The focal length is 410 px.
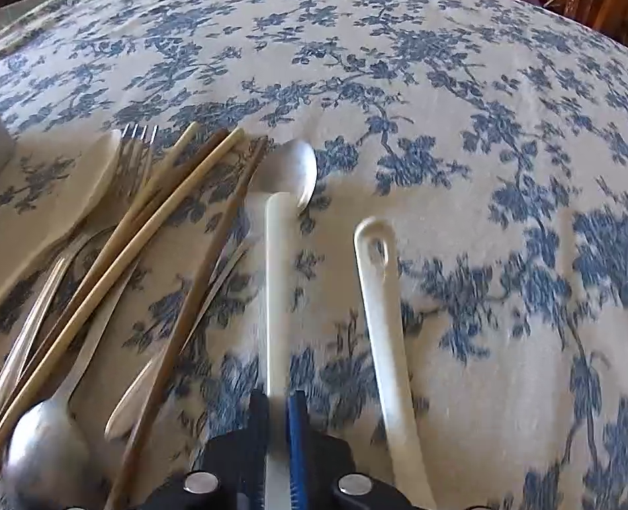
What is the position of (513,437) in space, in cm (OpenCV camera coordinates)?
(7.1, 6.0, 11.9)

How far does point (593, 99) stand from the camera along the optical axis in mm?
268

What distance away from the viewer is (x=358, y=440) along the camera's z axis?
120mm

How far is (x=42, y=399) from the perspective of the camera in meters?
0.123

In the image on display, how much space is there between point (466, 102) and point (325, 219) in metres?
0.142

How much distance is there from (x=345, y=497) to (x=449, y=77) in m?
0.271

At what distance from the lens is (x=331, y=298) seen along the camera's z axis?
0.499 ft

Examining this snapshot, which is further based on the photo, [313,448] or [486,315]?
[486,315]

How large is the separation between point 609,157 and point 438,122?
128mm

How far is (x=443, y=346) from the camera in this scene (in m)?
0.140

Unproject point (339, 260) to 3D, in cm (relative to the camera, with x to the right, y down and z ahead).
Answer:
(1.0, 0.2, 16.2)

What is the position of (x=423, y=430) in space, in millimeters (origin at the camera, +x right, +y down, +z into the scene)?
(37, 56, 122)

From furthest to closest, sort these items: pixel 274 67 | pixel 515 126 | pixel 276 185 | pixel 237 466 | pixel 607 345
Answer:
1. pixel 274 67
2. pixel 515 126
3. pixel 276 185
4. pixel 607 345
5. pixel 237 466

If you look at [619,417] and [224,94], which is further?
[224,94]

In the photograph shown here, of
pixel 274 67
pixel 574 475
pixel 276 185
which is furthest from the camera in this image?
pixel 274 67

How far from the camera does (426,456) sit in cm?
11.6

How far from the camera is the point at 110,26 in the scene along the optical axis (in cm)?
35.7

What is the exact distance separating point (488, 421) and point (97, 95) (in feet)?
1.019

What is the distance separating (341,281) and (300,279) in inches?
0.61

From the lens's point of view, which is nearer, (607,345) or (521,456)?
(521,456)

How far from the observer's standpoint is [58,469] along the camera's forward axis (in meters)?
0.099

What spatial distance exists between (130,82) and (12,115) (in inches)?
4.49

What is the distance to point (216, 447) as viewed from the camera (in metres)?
0.087
